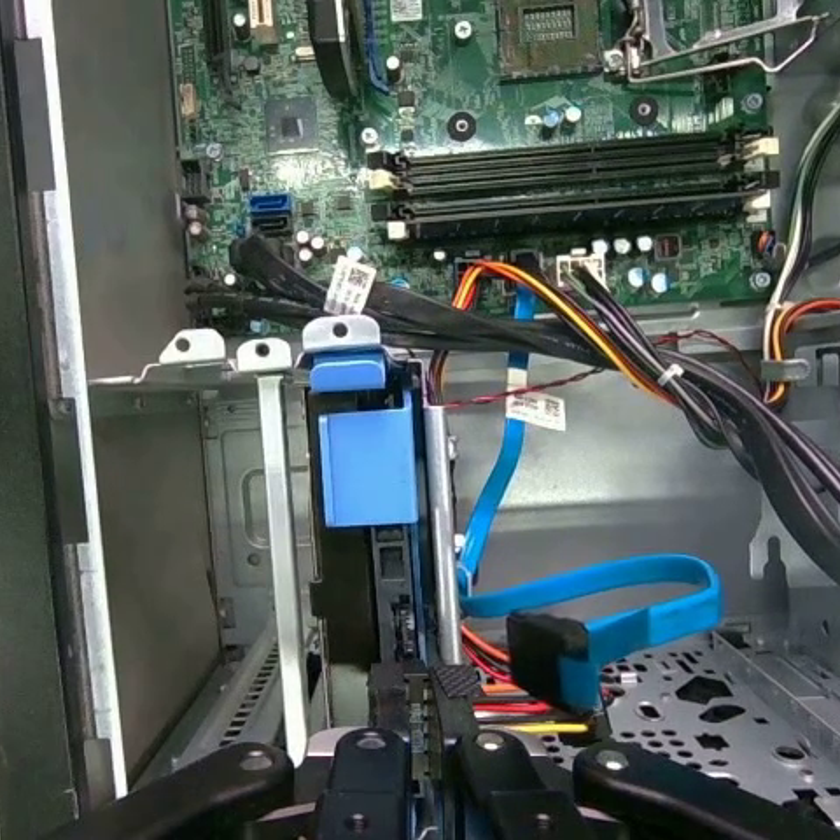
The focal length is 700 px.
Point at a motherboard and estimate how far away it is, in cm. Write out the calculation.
Pixel: (415, 139)
Opposite edges: (179, 153), (774, 153)
Span in pixels = 774 - 179 = 595 px
True span ~ 24.1 cm
Depth = focal length * true span / span in pixels = 700 * 24.1 / 595 = 28.4 cm
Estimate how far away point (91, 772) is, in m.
0.154
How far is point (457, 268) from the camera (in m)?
0.277
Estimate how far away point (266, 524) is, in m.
0.317
